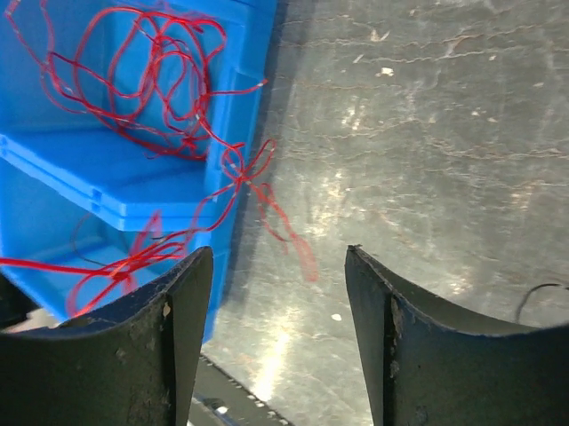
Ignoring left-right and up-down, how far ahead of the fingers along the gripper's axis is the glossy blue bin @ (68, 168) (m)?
0.123 m

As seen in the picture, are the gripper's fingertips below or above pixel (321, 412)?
above

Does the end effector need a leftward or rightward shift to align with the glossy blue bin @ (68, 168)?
left

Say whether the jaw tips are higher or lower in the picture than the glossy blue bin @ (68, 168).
lower

